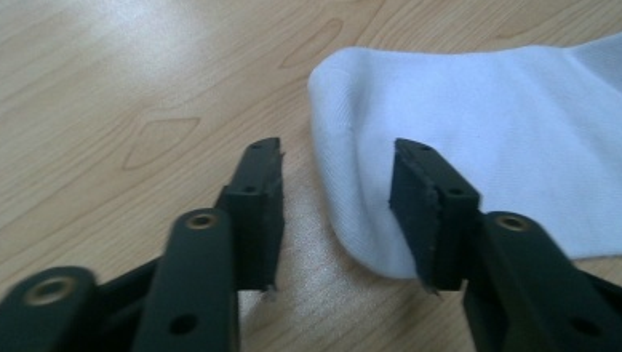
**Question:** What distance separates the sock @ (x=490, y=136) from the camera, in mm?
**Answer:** 124 millimetres

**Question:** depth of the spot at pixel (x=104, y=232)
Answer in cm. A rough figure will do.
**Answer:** 11 centimetres

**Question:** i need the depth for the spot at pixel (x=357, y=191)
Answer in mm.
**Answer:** 90 millimetres

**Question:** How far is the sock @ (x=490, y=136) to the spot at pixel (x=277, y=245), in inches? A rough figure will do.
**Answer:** 3 inches

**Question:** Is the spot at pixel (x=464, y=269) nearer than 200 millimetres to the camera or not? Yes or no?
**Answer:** Yes

